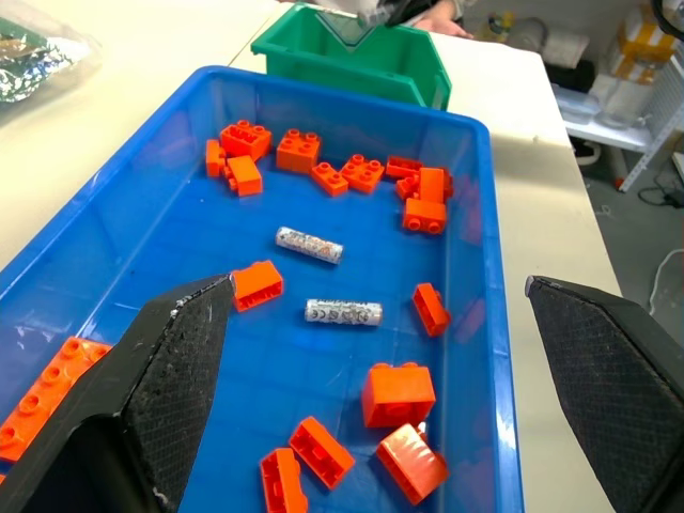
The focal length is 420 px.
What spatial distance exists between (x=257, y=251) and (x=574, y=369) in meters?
0.238

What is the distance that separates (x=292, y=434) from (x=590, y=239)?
0.989ft

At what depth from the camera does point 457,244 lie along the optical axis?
28.7 cm

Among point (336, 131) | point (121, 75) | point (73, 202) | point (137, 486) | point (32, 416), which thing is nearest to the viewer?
point (137, 486)

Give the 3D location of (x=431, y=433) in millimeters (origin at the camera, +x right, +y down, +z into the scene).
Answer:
(47, 93, 221)

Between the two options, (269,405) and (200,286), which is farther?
(269,405)

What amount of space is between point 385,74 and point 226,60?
0.826 feet

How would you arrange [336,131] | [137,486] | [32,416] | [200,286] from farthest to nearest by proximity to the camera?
[336,131], [32,416], [200,286], [137,486]

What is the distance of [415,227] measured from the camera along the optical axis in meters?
0.322

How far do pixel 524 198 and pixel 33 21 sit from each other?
0.493 meters

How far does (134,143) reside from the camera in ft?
0.873

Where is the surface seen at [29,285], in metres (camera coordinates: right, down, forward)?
(-0.147, 0.014, 0.197)

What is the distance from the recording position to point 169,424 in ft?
0.219

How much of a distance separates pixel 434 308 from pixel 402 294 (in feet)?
0.093

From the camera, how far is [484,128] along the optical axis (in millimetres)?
337

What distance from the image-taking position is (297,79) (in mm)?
358

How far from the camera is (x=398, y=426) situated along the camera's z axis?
22.1 centimetres

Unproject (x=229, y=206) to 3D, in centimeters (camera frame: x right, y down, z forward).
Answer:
(-8.5, -3.8, 32.0)

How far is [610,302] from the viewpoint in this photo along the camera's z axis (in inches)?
2.96

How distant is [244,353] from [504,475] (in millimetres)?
146

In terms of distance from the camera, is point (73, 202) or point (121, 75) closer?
point (73, 202)

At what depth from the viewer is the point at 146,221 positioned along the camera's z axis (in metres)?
0.287

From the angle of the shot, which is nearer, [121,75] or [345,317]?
[345,317]
